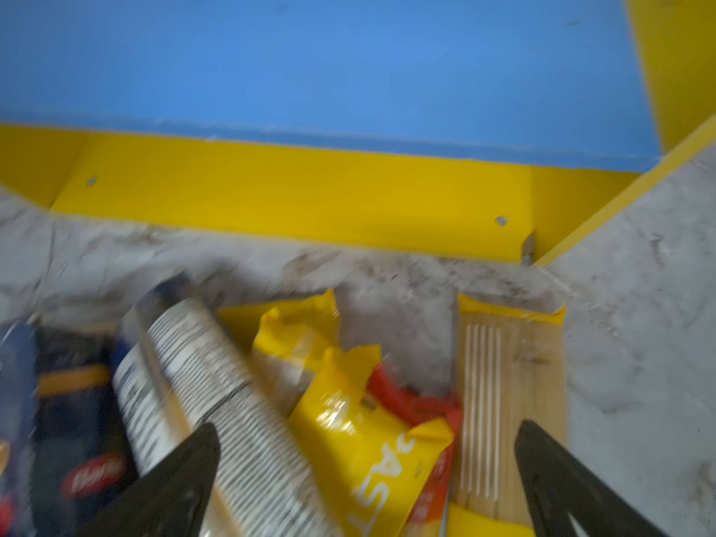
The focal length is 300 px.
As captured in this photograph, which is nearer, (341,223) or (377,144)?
(377,144)

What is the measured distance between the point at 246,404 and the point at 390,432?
0.273 ft

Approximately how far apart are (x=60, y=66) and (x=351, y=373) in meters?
0.26

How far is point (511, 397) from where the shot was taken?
218mm

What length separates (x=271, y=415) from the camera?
6.76 inches

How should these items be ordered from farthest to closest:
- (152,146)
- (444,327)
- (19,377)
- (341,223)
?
(152,146), (341,223), (444,327), (19,377)

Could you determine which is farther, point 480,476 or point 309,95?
point 480,476

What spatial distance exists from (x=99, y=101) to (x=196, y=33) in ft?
0.23

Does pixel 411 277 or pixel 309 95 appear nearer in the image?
pixel 309 95

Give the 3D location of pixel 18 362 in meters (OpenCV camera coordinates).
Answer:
(-0.203, 0.053, 0.188)

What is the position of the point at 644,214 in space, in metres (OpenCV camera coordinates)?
(0.281, -0.050, 0.284)

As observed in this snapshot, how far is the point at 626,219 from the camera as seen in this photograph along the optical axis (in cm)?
28.4

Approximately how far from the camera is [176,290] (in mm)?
235

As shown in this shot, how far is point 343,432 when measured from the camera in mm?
171

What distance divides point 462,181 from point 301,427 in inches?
9.75

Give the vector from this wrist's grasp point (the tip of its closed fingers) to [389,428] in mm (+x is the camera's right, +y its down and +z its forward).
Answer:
(16, 36, 77)

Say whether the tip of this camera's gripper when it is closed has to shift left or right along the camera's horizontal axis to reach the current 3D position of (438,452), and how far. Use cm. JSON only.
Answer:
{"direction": "right", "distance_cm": 4.5}

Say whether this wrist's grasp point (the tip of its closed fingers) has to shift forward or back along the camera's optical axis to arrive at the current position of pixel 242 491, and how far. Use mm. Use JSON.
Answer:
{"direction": "forward", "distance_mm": 55}

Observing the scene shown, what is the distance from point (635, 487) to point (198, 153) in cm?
47.9

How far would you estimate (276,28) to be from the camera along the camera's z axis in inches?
7.58

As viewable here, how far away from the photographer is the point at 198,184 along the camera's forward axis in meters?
0.32

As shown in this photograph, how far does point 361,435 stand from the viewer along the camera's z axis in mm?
170

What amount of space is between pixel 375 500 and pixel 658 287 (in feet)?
0.97

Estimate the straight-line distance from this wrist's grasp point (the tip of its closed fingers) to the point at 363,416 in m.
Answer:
0.08

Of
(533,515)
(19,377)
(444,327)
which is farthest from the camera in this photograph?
(444,327)

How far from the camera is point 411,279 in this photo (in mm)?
281

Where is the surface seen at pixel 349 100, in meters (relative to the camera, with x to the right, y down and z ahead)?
(-0.005, -0.089, 0.169)
